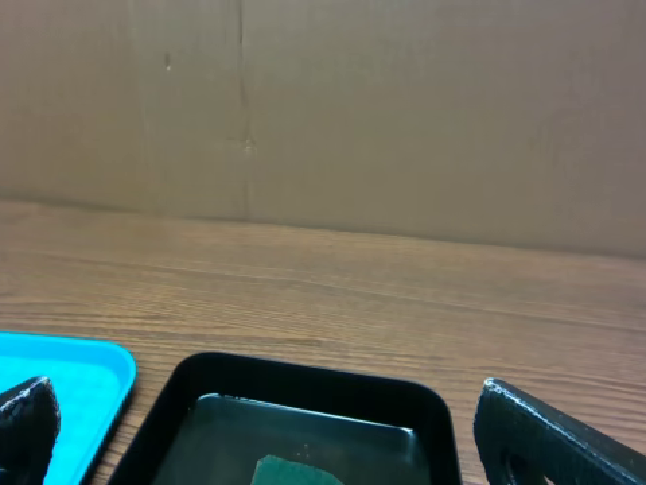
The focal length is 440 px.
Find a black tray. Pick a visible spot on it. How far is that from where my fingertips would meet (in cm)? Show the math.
Where the fingertips would meet: pixel (263, 401), depth ≈ 9.5 cm
Black tray: pixel (245, 408), depth ≈ 33.1 cm
Forward = object depth - fingertip depth = 33.1 - 9.5 = 23.6 cm
Right of the fingertips ≈ -1.4 cm
Down from the fingertips ≈ 9.3 cm
Straight-line distance = √(forward² + right² + down²) = √(23.6² + (-1.4)² + 9.3²) = 25.4 cm
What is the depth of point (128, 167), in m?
0.678
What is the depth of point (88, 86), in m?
0.632
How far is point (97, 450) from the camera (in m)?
0.283
